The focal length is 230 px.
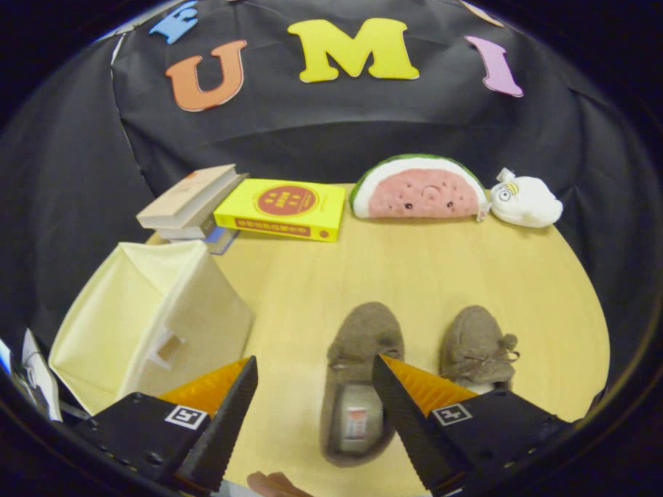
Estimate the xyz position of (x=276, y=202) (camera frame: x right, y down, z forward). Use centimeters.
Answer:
(-11.6, -11.4, 48.2)

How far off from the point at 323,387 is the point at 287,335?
0.324 ft

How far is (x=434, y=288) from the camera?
33.5 centimetres

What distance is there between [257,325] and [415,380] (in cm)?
26.6

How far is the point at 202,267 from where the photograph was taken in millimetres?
203

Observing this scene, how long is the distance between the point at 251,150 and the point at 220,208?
1.248 feet

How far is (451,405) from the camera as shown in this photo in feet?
0.221

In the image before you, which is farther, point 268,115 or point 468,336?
point 268,115

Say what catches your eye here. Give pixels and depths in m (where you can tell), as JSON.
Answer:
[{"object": "white plush", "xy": [526, 201]}, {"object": "wooden tabletop", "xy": [416, 281], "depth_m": 0.352}, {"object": "pale wooden worktop", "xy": [299, 281], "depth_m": 0.378}, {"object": "yellow book", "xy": [283, 207], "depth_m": 0.471}, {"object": "watermelon plush", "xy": [419, 188], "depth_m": 0.435}, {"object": "cream fabric storage box", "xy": [154, 321], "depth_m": 0.140}]

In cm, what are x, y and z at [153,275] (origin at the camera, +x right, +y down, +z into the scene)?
(-26.0, 4.2, 26.7)

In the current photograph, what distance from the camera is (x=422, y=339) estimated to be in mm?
267

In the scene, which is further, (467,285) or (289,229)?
(289,229)

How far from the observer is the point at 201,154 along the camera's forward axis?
712mm

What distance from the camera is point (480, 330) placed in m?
0.216

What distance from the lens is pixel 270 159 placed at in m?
0.729

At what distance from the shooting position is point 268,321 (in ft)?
1.038

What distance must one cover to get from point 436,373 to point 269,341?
22.5cm

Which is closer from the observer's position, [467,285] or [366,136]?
[467,285]
